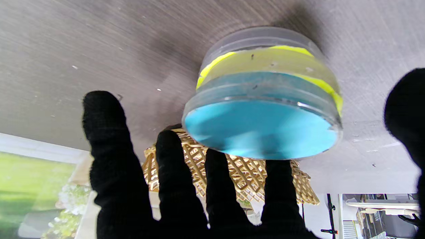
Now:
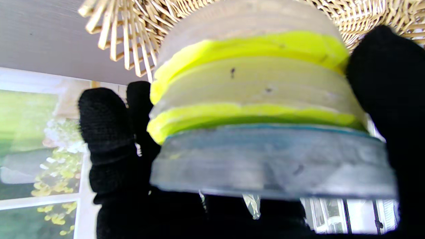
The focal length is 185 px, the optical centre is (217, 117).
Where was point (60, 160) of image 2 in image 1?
[63, 220]
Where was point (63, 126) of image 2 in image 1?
[73, 191]
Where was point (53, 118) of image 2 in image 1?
[67, 184]
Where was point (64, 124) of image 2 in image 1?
[74, 189]
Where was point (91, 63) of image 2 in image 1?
hidden
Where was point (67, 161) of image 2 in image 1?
[68, 222]
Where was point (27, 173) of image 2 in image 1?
[38, 229]
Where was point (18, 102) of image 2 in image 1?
[46, 169]
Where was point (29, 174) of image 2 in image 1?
[38, 231]
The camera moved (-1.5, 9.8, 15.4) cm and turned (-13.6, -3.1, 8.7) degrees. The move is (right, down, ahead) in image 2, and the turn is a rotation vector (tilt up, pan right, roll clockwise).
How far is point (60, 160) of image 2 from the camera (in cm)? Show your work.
Same point in image 1: (63, 220)
Lens distortion: small
With the camera's turn undone = (63, 220) rotated by (13.6, 3.1, -8.7) degrees = (105, 183)
Parallax in x = 105 - 60 = 45 px
Pixels from centre = 105 - 217 = -112 px
Depth = (focal length · move right - pixels from centre · move ahead) / parallax = (185 · (-1.5) - (-112) · 15.4) / 45 = (-277.5 - (-1724.8)) / 45 = 1447.3 / 45 = 32.2 cm
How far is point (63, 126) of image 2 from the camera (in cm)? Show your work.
Same point in image 1: (73, 191)
Lens distortion: small
With the camera's turn undone = (73, 191) rotated by (13.6, 3.1, -8.7) degrees = (106, 160)
Parallax in x = 106 - 63 = 43 px
Pixels from centre = 106 - 217 = -111 px
Depth = (focal length · move right - pixels from centre · move ahead) / parallax = (185 · (-1.5) - (-111) · 15.4) / 43 = (-277.5 - (-1709.4)) / 43 = 1431.9 / 43 = 33.3 cm
